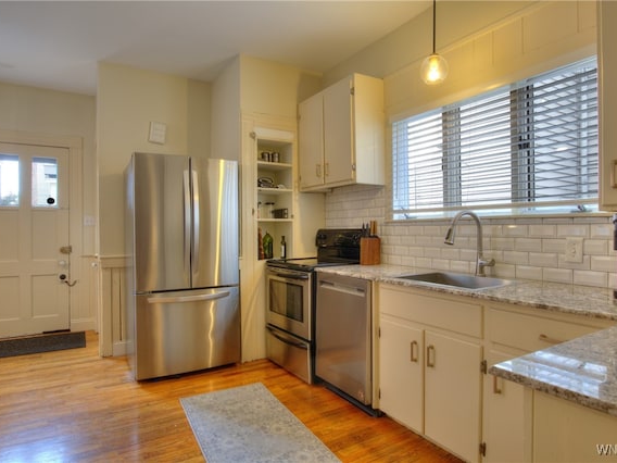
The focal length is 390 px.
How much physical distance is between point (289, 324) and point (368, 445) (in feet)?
4.10

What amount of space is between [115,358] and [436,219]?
312 centimetres

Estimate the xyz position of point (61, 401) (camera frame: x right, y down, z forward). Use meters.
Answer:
(-1.71, 1.18, 2.70)

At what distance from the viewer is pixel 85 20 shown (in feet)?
9.44

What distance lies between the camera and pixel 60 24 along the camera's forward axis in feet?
9.66

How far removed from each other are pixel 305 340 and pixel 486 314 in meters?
1.55

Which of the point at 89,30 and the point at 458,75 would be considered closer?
the point at 458,75

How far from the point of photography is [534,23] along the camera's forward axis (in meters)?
2.06

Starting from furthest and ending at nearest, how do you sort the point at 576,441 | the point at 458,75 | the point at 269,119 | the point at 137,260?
the point at 269,119 → the point at 137,260 → the point at 458,75 → the point at 576,441

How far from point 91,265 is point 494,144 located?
14.5ft

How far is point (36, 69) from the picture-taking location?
3.81 m

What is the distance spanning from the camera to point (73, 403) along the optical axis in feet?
8.75

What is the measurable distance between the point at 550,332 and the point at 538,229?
2.49 feet

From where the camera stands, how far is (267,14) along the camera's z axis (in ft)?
9.18

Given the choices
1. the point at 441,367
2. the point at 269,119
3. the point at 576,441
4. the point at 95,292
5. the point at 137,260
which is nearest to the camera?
the point at 576,441

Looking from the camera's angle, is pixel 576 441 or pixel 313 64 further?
pixel 313 64

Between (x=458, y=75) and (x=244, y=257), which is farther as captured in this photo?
(x=244, y=257)

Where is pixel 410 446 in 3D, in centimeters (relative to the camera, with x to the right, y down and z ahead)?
(55, 115, 207)

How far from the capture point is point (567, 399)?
2.34 ft

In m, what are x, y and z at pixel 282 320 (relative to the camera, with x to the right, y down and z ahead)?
(-0.21, 0.75, 3.27)

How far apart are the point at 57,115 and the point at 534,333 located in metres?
5.06

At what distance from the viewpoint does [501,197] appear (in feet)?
7.53

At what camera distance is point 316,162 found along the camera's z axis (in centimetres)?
339
